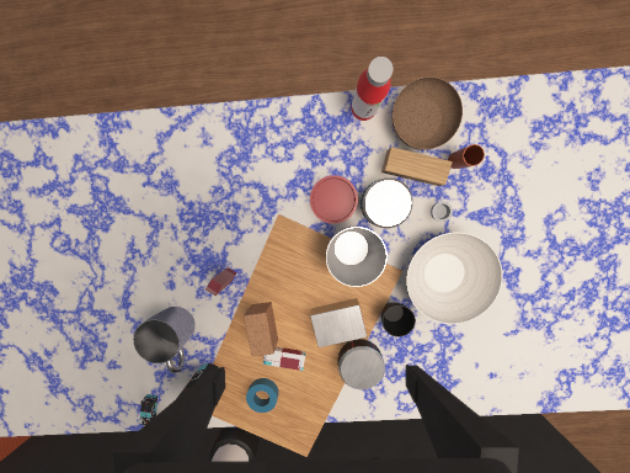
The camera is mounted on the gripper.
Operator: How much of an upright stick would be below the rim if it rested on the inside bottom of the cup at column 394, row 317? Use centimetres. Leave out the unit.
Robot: 3.8
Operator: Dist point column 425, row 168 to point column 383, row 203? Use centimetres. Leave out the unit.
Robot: 8.9
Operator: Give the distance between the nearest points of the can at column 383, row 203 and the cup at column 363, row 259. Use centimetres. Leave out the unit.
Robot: 1.7
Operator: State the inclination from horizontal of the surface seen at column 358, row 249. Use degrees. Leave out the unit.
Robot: 0
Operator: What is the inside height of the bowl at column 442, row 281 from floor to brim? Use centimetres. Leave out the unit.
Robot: 3.9
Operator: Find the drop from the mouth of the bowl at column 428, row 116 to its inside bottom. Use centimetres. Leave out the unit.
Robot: 3.0
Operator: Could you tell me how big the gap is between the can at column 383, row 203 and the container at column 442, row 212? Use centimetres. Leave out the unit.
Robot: 4.0
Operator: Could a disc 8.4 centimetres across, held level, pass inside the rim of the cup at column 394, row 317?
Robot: No.
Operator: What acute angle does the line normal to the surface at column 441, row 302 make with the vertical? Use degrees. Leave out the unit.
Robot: 35
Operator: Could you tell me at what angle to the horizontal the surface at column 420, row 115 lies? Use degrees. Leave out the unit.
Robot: 0
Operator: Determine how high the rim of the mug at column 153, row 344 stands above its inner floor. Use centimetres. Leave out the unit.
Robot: 6.2
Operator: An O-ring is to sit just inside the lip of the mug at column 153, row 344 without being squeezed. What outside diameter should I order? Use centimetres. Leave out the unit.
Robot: 7.7
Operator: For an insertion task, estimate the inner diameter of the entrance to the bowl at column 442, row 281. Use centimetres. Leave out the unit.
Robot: 15.6
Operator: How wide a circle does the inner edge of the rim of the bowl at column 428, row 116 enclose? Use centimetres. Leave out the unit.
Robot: 10.9
